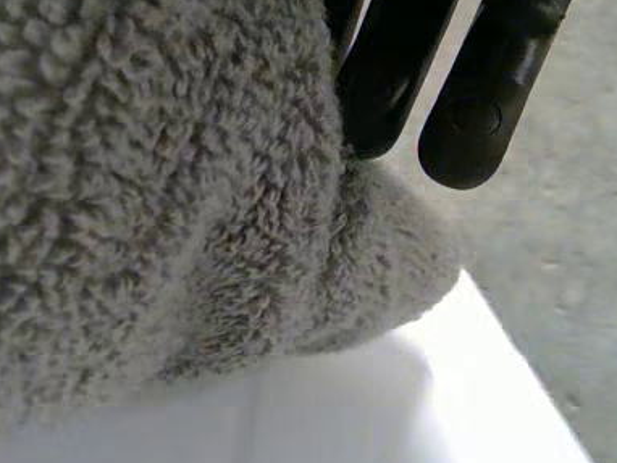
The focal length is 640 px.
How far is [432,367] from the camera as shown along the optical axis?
27.4 cm

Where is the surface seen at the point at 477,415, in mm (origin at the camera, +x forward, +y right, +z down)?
(250, 63, 68)

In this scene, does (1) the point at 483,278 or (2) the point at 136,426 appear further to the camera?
(1) the point at 483,278

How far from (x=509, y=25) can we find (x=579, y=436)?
50.4 cm

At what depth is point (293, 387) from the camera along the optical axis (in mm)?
216

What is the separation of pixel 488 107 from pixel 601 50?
0.389 meters

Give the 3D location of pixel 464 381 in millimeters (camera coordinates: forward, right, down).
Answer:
(273, 64, 61)

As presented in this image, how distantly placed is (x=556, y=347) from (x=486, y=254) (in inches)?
3.77

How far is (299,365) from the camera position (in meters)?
0.230

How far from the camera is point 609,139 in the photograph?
47.1 centimetres

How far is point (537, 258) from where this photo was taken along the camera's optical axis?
49.9cm

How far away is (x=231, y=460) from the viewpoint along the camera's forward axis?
0.174 metres

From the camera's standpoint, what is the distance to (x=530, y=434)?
0.252 meters

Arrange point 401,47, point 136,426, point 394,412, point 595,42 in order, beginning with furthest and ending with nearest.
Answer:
1. point 595,42
2. point 394,412
3. point 136,426
4. point 401,47

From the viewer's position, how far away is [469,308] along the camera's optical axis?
36.6cm

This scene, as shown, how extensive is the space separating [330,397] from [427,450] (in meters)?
0.035

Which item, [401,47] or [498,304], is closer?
[401,47]

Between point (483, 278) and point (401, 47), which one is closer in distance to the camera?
point (401, 47)

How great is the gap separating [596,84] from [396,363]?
303 millimetres

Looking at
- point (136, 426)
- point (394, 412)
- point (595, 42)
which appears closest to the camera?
point (136, 426)

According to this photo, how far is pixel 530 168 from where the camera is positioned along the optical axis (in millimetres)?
478

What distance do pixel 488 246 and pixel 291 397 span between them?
322 millimetres

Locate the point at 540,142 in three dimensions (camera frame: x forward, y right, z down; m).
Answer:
(0.472, 0.169, -0.065)
